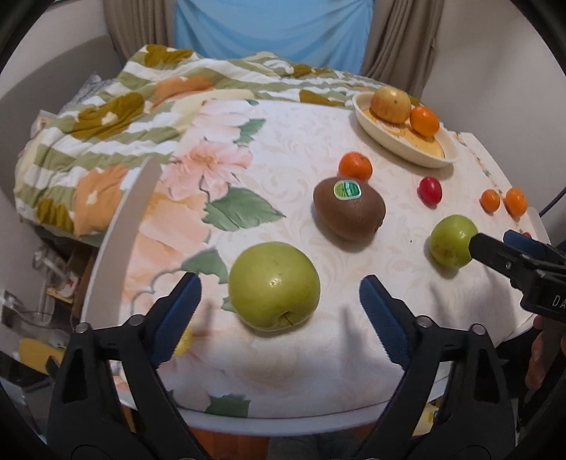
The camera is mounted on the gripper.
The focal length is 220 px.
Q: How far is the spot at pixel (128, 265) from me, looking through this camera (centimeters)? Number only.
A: 14.1
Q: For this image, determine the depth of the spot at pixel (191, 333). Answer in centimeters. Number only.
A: 12.4
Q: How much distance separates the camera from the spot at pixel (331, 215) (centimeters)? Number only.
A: 16.3
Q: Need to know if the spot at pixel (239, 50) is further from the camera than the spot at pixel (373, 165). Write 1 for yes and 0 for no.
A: 1
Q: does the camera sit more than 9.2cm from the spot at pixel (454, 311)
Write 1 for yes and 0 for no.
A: 1
